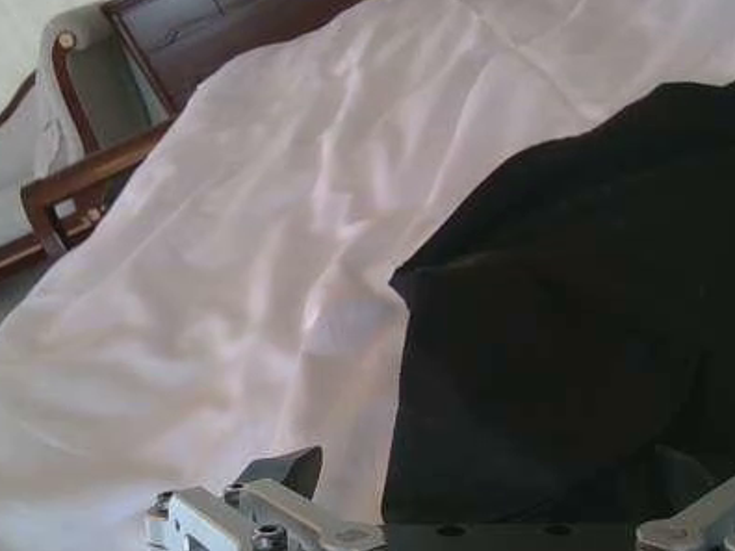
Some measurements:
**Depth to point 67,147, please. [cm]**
Roughly 279.3cm from the viewpoint.

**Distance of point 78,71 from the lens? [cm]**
Depth: 267.1cm.

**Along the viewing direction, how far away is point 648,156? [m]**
0.345m.

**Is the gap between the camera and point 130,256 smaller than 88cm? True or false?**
true

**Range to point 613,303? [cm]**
Around 27.1cm.

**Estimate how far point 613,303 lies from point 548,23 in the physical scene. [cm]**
Around 51.5cm.

